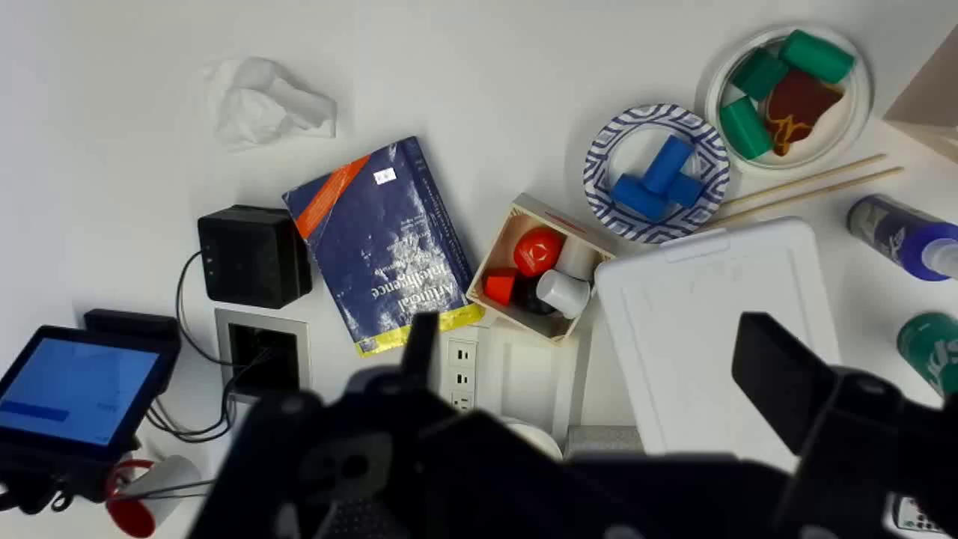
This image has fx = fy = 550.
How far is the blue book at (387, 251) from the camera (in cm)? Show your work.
Actual span ≈ 18.3 cm
Edge pixels: (324, 279), (453, 224)
Span in the image = √((453 - 324)² + (279 - 224)²) = 140 px
Distance from the camera = focal length · actual span / span in the image = 550 · 18.3 / 140 = 71.9 cm
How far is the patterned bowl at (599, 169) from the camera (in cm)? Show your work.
Actual span ≈ 14.9 cm
Edge pixels: (584, 192), (727, 153)
Span in the image = √((727 - 584)² + (192 - 153)²) = 148 px
Distance from the camera = focal length · actual span / span in the image = 550 · 14.9 / 148 = 55.4 cm
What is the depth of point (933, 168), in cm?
55.0
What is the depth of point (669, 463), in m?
0.096
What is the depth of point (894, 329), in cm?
60.4
